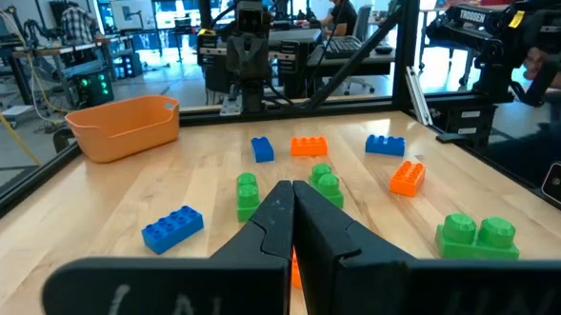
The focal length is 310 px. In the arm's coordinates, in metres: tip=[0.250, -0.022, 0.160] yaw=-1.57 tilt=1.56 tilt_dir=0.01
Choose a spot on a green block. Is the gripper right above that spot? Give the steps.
Green block: pixel (464, 244)
Going straight down, the gripper lands: below the image
Offset right in the image ≈ 0.175 m
Offset up in the image ≈ 0.152 m
Image right, in the arm's axes = (cos(yaw), sin(yaw)) = (cos(-1.57), sin(-1.57)) = (0.001, -1.000)
Image up, in the arm's axes = (-sin(yaw), cos(yaw)) = (1.000, 0.001)
Move = offset right × image right + offset up × image up = 0.175 × (0.001, -1.000) + 0.152 × (1.000, 0.001) = (0.152, -0.175) m
Target = tip + move = (0.250, -0.022) + (0.152, -0.175) = (0.402, -0.197) m
Length of the move = √(0.152² + (-0.175)²) = 0.232 m
Lined up (within 0.02 m)? 0.232 ≥ 0.02, so no
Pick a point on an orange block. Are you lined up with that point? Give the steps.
Orange block: pixel (407, 180)
Going straight down, the gripper lands: below the image
Offset right in the image ≈ 0.170 m
Offset up in the image ≈ 0.273 m
Image right, in the arm's axes = (cos(yaw), sin(yaw)) = (cos(-1.57), sin(-1.57)) = (0.001, -1.000)
Image up, in the arm's axes = (-sin(yaw), cos(yaw)) = (1.000, 0.001)
Move = offset right × image right + offset up × image up = 0.170 × (0.001, -1.000) + 0.273 × (1.000, 0.001) = (0.273, -0.170) m
Target = tip + move = (0.250, -0.022) + (0.273, -0.170) = (0.523, -0.192) m
Length of the move = √(0.273² + (-0.170)²) = 0.322 m
Lined up (within 0.02 m)? 0.322 ≥ 0.02, so no
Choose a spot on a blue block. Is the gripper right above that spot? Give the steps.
Blue block: pixel (168, 232)
Going straight down, the gripper lands: below the image
Offset right in the image ≈ -0.128 m
Offset up in the image ≈ 0.190 m
Image right, in the arm's axes = (cos(yaw), sin(yaw)) = (cos(-1.57), sin(-1.57)) = (0.001, -1.000)
Image up, in the arm's axes = (-sin(yaw), cos(yaw)) = (1.000, 0.001)
Move = offset right × image right + offset up × image up = -0.128 × (0.001, -1.000) + 0.190 × (1.000, 0.001) = (0.190, 0.128) m
Target = tip + move = (0.250, -0.022) + (0.190, 0.128) = (0.440, 0.106) m
Length of the move = √(0.190² + 0.128²) = 0.229 m
Lined up (within 0.02 m)? 0.229 ≥ 0.02, so no
